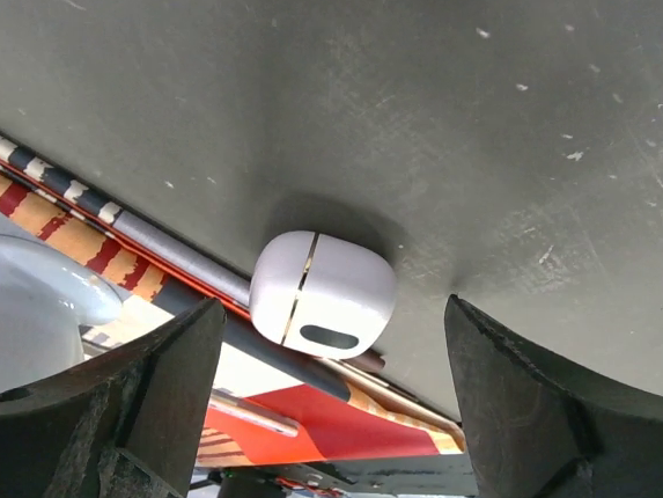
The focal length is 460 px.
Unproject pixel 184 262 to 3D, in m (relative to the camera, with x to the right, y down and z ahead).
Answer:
(-0.052, 0.005, 0.163)

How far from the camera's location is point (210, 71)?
0.342 ft

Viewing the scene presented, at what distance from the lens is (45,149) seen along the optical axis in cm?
14.0

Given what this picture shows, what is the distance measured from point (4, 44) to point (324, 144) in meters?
0.082

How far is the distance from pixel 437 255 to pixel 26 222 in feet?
0.432

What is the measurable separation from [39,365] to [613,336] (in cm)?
20.7

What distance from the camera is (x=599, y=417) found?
0.061 metres

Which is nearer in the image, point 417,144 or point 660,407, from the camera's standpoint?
point 660,407

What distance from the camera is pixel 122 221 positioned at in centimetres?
15.3

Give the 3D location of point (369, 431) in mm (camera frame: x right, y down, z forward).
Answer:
(22, 105, 260)

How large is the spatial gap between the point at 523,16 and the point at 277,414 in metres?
0.269

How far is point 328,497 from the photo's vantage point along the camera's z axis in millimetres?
476

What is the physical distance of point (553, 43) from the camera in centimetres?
8.2

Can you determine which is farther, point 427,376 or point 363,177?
point 427,376

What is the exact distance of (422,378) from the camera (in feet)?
0.685

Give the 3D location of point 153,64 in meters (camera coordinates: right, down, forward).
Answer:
(-0.042, -0.043, 0.106)

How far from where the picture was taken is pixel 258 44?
0.315 ft

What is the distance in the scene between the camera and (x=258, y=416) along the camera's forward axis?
287 millimetres

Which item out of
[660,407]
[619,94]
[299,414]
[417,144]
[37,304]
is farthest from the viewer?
[299,414]

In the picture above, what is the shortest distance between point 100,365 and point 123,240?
78mm

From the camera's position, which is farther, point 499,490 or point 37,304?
point 37,304

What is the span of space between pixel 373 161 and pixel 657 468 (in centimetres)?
8.3

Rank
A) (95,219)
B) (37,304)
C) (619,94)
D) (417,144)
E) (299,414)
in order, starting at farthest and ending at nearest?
1. (299,414)
2. (37,304)
3. (95,219)
4. (417,144)
5. (619,94)
